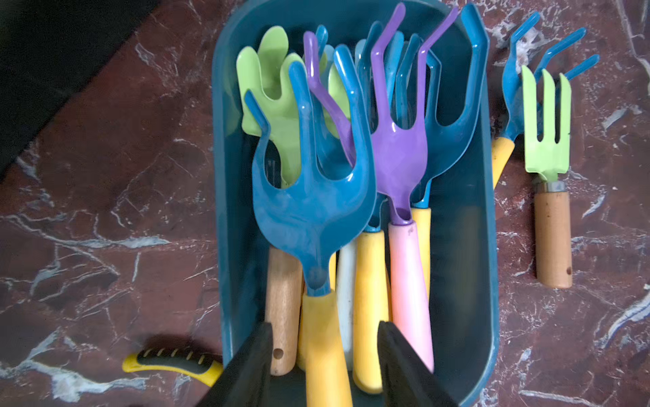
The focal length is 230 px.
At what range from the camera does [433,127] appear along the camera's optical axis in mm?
162

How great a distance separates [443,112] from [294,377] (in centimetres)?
20.0

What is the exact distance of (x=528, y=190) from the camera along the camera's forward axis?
219mm

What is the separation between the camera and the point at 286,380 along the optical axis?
149 mm

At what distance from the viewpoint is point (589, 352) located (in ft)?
0.74

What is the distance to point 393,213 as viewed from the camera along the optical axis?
14.3 cm

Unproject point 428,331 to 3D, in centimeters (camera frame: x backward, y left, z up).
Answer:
(-14.9, -6.8, -7.9)

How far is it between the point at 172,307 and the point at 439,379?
0.675ft

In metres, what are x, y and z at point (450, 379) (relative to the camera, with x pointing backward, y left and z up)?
(-0.151, -0.084, -0.110)

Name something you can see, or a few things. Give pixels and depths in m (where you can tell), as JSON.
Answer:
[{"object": "box", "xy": [456, 264], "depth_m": 0.166}, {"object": "purple rake", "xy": [398, 154], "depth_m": 0.142}, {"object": "blue rake", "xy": [309, 197]}]

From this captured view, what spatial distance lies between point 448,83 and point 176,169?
215 mm

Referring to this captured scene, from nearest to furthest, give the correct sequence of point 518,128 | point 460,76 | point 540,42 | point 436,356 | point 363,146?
point 363,146, point 460,76, point 436,356, point 518,128, point 540,42

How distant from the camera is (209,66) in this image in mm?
188

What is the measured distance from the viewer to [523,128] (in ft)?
0.65

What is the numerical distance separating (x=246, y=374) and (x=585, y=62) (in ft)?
1.12

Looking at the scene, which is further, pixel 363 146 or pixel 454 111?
pixel 454 111

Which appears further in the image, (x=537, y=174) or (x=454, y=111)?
(x=537, y=174)

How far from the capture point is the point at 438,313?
183mm
